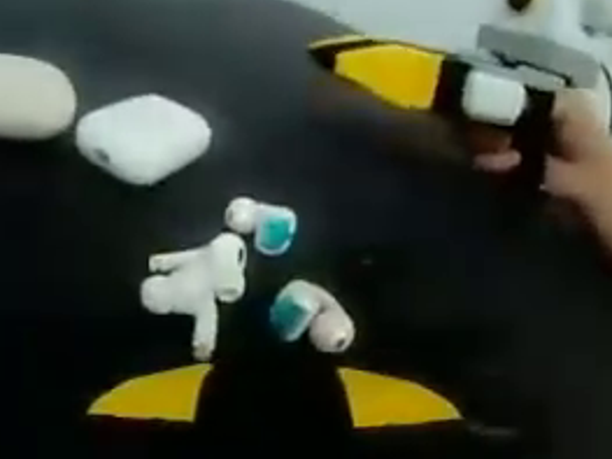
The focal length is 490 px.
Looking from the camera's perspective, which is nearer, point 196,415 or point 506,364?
point 196,415

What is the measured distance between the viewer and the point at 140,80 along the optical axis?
27.2cm

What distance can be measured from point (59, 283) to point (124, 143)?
0.07m

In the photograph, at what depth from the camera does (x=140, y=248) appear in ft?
0.52

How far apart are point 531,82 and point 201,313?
8.17 inches

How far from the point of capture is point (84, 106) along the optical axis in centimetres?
22.1

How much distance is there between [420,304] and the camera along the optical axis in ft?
0.64

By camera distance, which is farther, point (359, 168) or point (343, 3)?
point (343, 3)

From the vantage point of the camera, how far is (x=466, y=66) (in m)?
0.22

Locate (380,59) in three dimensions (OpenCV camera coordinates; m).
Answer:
(0.034, -0.076, 0.212)

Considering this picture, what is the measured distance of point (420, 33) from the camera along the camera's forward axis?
0.75 metres

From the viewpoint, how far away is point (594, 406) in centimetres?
17.5

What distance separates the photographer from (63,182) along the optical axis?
0.17 metres

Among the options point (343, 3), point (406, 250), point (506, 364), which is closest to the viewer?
point (506, 364)

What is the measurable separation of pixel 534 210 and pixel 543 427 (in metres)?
0.22

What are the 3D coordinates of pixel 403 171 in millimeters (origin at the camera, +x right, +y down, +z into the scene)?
(62, -36, 306)

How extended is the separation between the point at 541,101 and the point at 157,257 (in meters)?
0.21

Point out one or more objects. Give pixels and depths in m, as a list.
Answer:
- white square case (145, 140): 0.185 m
- beige oval case (5, 94): 0.162 m
